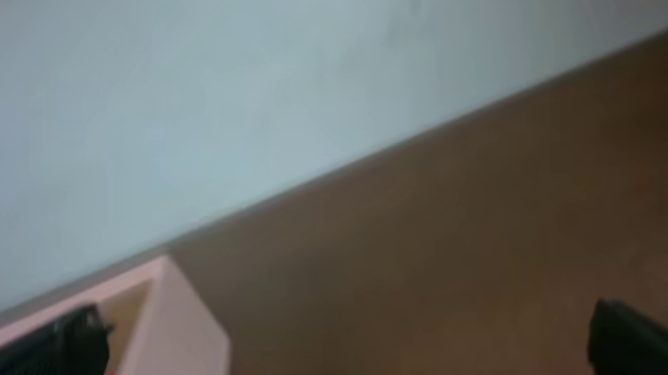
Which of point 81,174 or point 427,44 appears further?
point 81,174

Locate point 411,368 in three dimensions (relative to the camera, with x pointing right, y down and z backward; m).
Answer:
(0.051, 0.120, -0.322)

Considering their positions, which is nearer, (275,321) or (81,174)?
(275,321)

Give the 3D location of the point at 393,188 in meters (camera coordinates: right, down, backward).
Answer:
(0.067, 0.001, -0.530)

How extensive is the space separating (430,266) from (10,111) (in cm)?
54.4

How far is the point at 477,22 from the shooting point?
571 mm

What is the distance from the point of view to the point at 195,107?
1.961 feet

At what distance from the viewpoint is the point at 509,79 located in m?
0.60

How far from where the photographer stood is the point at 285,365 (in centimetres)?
37.3

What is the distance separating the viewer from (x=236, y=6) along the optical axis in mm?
548

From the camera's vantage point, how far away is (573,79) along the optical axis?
0.57 metres

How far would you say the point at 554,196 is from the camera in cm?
40.7

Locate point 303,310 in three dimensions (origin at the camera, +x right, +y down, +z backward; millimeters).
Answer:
(-27, 106, -419)

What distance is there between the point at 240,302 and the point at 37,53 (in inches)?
15.42

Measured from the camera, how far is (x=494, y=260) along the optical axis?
37.4cm

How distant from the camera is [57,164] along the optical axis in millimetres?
618

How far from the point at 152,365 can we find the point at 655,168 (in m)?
0.40

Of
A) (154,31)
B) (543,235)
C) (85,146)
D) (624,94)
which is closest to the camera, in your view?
(543,235)

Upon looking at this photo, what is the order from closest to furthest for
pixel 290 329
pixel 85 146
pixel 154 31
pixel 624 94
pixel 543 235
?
pixel 543 235, pixel 290 329, pixel 624 94, pixel 154 31, pixel 85 146

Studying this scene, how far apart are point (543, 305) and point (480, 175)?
18.5 cm

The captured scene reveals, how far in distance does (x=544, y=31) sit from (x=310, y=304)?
44.0 centimetres

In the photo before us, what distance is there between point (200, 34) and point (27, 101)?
23.6 cm
